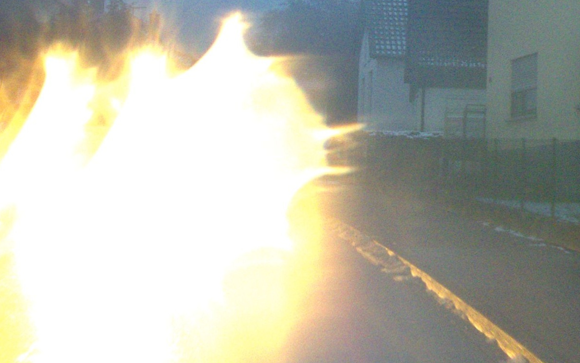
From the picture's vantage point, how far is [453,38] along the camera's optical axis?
2323 inches

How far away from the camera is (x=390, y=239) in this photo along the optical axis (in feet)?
69.5

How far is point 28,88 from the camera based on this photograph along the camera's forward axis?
65.2 m

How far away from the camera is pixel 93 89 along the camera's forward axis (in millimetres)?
72822

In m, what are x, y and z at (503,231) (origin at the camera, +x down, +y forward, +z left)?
(0.70, 23.19, -3.01)

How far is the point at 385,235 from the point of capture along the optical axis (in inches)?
848

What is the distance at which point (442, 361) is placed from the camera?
35.6ft

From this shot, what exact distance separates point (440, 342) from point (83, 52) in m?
62.9

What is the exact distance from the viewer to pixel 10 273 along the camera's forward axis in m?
16.4

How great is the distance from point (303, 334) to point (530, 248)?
27.6 ft

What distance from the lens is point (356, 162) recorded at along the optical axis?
4915 cm

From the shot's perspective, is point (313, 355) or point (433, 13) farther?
point (433, 13)

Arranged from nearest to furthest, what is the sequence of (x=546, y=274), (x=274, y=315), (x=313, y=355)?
(x=313, y=355) → (x=274, y=315) → (x=546, y=274)

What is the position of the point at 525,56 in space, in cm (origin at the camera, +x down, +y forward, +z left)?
(-268, 3558, -510)

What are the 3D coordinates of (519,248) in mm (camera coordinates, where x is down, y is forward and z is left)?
(809, 20195, -2812)

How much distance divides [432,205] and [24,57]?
156ft

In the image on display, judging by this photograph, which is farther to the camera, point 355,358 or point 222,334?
point 222,334

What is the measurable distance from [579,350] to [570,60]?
73.0 feet

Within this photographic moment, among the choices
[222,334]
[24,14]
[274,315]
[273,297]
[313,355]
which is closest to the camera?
[313,355]

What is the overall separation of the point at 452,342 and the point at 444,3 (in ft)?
163

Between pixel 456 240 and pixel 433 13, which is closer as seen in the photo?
pixel 456 240

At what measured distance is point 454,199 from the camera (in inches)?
1181

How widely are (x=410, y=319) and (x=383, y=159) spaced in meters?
36.0
